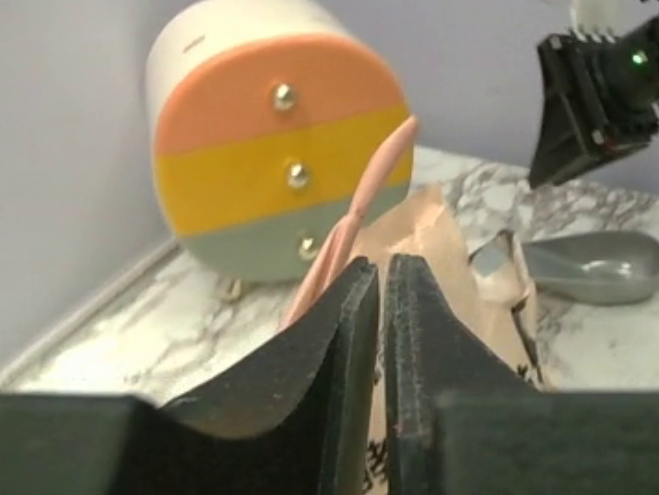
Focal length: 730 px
1. Which of pixel <307, 442> or pixel <277, 111> is the shorter distance from the camera?
1) pixel <307, 442>
2) pixel <277, 111>
1) pixel <307, 442>
2. Give me the range from the camera to pixel <176, 98>.
1) 58.7 centimeters
2) 15.8 centimeters
3) 30.5 centimeters
4) 8.2 centimeters
1) 58.7 centimeters
3. Pixel <202, 24> — depth?
1) 65.4 centimeters
2) 39.4 centimeters
3) 108.6 centimeters
1) 65.4 centimeters
4. what is distance between pixel <167, 174> and pixel <344, 207>
1) 35.1 centimeters
2) 16.1 centimeters
3) 7.4 centimeters
4) 3.4 centimeters
2) 16.1 centimeters
